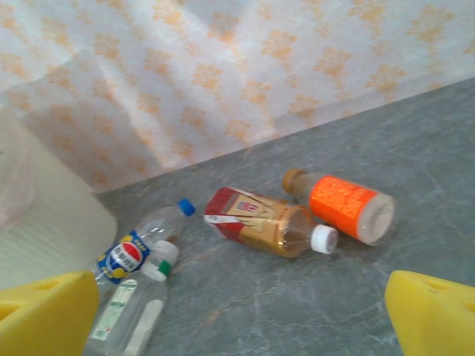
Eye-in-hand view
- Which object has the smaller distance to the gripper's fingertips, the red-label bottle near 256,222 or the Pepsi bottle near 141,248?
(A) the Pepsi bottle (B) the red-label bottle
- B
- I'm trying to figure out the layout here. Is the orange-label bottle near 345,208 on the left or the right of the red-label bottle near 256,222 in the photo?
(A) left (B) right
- B
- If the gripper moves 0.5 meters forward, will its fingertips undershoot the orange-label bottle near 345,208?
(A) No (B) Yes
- A
